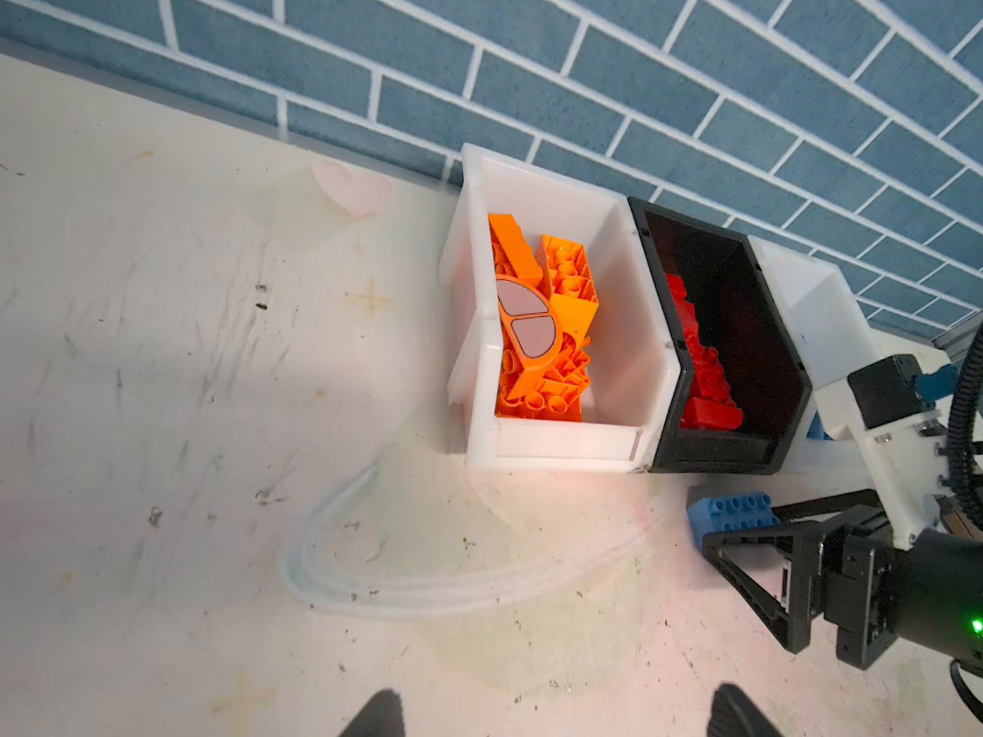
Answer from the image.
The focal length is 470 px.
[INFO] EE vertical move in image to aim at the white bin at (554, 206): up
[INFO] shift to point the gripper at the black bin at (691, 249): 11.1 cm to the right, 3.3 cm up
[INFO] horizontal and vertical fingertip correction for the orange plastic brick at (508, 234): 3.1 cm to the left, 5.3 cm up
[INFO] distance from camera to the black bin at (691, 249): 38.8 cm
